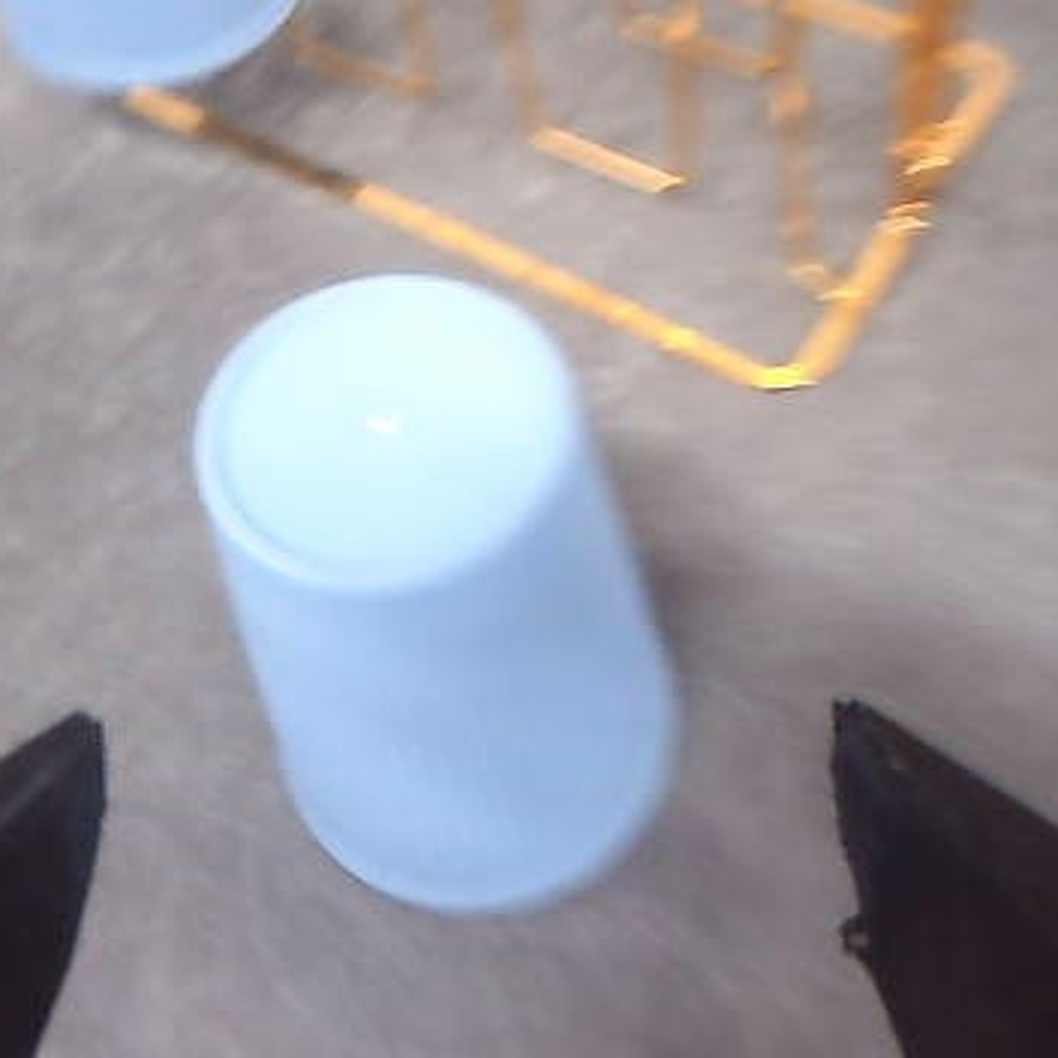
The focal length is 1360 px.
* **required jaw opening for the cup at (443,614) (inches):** 2.5
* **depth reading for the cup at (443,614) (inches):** 7.5
